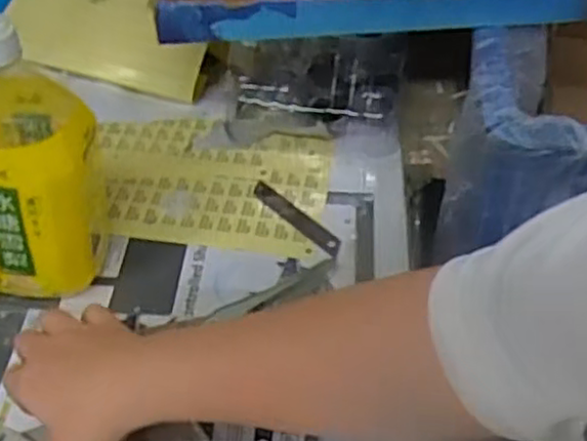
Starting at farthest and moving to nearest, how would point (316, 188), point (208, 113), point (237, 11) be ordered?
point (208, 113) → point (316, 188) → point (237, 11)

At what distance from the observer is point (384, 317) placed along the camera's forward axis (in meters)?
0.330

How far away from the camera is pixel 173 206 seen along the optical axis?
0.588 meters

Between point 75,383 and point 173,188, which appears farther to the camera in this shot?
point 173,188

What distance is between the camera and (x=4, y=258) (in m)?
0.482

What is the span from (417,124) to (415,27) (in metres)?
0.126

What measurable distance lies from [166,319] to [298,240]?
0.121 meters

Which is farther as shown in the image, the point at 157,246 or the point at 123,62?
the point at 123,62

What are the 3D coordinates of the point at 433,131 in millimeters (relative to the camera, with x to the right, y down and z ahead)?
(131, -83, 674)

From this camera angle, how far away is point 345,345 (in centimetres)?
33.1

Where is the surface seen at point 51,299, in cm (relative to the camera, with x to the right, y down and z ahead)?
(-17.5, 5.8, 52.5)

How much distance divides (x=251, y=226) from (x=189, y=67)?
175mm

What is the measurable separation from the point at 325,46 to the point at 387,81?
0.221ft

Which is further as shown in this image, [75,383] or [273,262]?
[273,262]

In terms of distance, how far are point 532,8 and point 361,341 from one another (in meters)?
0.377

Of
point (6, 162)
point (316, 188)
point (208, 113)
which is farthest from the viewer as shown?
point (208, 113)

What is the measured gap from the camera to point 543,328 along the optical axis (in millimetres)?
275

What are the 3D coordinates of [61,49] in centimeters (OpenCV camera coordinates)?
(-22.1, -16.3, 69.1)

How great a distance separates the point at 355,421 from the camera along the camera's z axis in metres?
0.333

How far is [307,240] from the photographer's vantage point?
1.855 ft

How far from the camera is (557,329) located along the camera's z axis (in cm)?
27.1

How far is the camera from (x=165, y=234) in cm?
57.1

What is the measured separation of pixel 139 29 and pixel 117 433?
43.0 centimetres
